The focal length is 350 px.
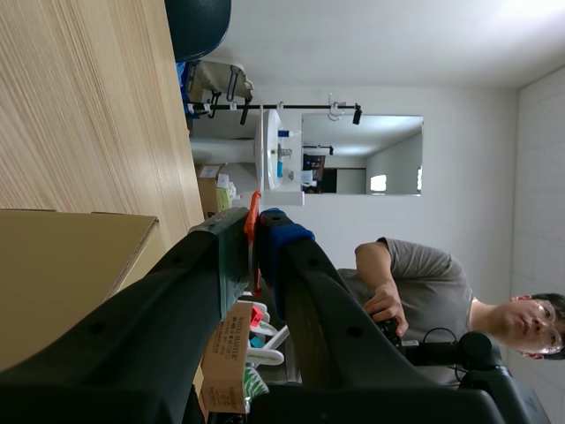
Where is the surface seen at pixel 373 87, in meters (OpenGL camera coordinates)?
(0.637, 0.910, -2.536)

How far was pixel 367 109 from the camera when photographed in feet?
8.394

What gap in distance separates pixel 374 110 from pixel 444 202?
86.2cm

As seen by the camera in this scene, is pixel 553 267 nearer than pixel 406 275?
No

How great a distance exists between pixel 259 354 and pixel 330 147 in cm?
240.1

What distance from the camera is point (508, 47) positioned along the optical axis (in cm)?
188.5

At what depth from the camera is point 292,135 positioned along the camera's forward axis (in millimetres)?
2544

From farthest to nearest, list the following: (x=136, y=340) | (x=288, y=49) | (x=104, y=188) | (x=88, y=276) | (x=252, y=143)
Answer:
1. (x=252, y=143)
2. (x=288, y=49)
3. (x=104, y=188)
4. (x=88, y=276)
5. (x=136, y=340)

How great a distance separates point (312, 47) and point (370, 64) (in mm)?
427

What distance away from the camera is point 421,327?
996 millimetres

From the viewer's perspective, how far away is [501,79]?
7.630ft

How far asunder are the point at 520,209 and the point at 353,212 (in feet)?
3.886

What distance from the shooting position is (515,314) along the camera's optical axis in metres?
0.917

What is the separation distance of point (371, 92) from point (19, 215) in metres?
2.623

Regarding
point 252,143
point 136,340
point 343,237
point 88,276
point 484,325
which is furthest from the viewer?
point 343,237

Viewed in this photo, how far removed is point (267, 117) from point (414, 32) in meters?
0.952

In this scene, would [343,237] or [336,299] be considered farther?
[343,237]

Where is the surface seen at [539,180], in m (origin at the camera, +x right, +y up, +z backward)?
(1.677, 0.197, -2.261)

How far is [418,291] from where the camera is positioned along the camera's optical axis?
3.282 ft

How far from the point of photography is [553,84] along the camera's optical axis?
214.6cm

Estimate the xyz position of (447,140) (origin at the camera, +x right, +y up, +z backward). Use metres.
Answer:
(1.179, 0.519, -2.534)

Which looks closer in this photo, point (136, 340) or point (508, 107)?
point (136, 340)

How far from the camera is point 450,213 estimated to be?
2.570 meters
